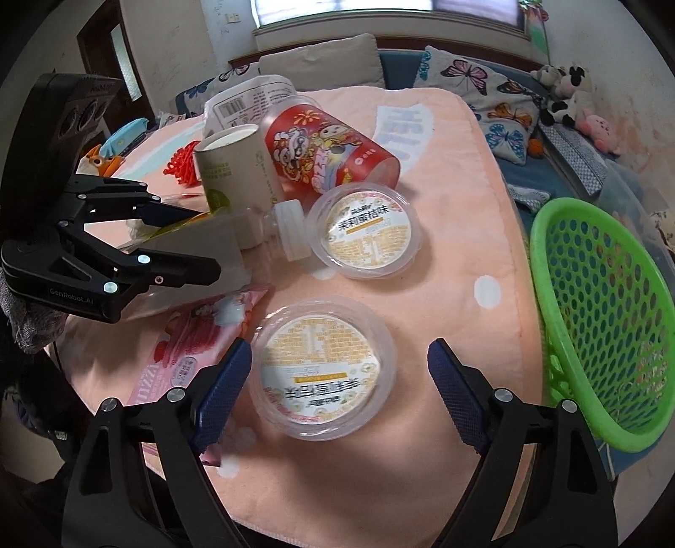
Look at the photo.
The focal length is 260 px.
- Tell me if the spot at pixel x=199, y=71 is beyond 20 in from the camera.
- yes
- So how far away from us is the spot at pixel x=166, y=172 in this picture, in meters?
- 0.26 m
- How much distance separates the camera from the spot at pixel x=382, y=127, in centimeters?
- 33 cm
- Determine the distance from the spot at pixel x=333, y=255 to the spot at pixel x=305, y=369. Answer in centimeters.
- 7 cm
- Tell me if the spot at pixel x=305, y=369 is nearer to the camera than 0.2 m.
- yes
